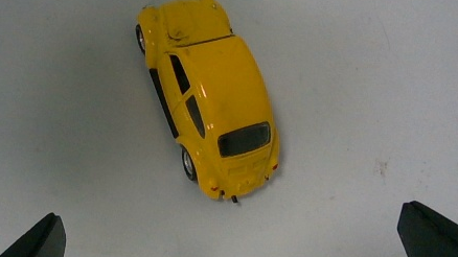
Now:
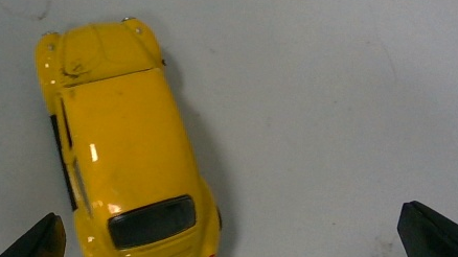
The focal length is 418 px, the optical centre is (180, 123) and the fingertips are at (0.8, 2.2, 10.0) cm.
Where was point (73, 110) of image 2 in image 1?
[189, 63]
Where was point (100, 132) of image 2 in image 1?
[209, 78]
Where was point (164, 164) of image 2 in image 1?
[251, 101]
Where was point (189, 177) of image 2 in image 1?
[266, 110]
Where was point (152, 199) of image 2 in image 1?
[246, 123]
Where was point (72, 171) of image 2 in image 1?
[183, 107]
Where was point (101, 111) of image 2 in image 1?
[208, 65]
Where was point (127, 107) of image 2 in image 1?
[225, 61]
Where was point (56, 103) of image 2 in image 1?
[162, 59]
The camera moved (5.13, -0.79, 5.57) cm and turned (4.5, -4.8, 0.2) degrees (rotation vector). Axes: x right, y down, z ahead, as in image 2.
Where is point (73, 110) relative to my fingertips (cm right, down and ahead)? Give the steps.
In image 1: (189, 63)
Lens distortion: small
With the camera's turn undone = (189, 63) rotated by (-4.5, 4.8, -0.2) degrees = (224, 96)
Disparity in x = 224 - 73 = 151 px
Pixels from centre = 224 - 180 = 44 px
Depth = (focal length * move right - pixels from centre * move ahead) / disparity = (418 * 5.13 - 44 * 5.57) / 151 = (2144.34 - 245.08) / 151 = 1899.26 / 151 = 12.6 cm
Right of the camera = (x - centre x) * depth / focal length = (73 - 180) * 12.6 / 418 = -3.2 cm
Down from the camera = (y - centre y) * depth / focal length = (110 - 123) * 12.6 / 418 = -0.4 cm
Offset = (right, down, depth) - fingertips = (-3.2, -0.4, 12.6) - (0.8, 2.2, 10.0) = (-4.0, -2.6, 2.6) cm
Between the fingers? no
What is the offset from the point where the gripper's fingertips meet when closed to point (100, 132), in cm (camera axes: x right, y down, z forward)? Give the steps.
In image 1: (209, 78)
Lens distortion: small
With the camera's turn undone = (209, 78) rotated by (-4.5, 4.8, -0.2) degrees = (244, 111)
Disparity in x = 244 - 100 = 144 px
Pixels from centre = 244 - 180 = 64 px
Depth = (focal length * move right - pixels from centre * move ahead) / disparity = (418 * 5.13 - 64 * 5.57) / 144 = (2144.34 - 356.48) / 144 = 1787.86 / 144 = 12.4 cm
Right of the camera = (x - centre x) * depth / focal length = (100 - 180) * 12.4 / 418 = -2.4 cm
Down from the camera = (y - centre y) * depth / focal length = (132 - 123) * 12.4 / 418 = 0.3 cm
Offset = (right, down, depth) - fingertips = (-2.4, 0.3, 12.4) - (0.8, 2.2, 10.0) = (-3.2, -1.9, 2.4) cm
Between the fingers? no
